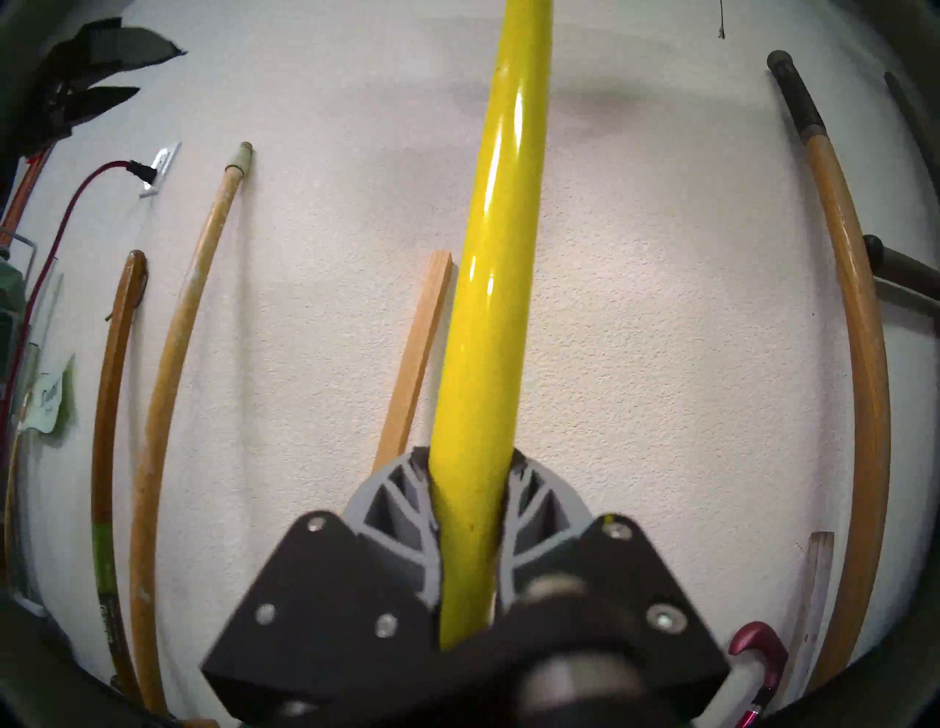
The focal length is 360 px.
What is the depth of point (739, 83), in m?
0.37
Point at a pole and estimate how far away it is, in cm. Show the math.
Location: (488, 304)
Edges: (451, 318), (527, 328)
Size in pixels = √((527 − 451)² + (328 − 318)²) = 77 px
Actual size ≈ 2.5 cm
Depth = focal length × actual size / size in pixels = 360 × 2.5 / 77 = 11.7 cm
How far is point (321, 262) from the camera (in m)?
0.43
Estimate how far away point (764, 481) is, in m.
0.29
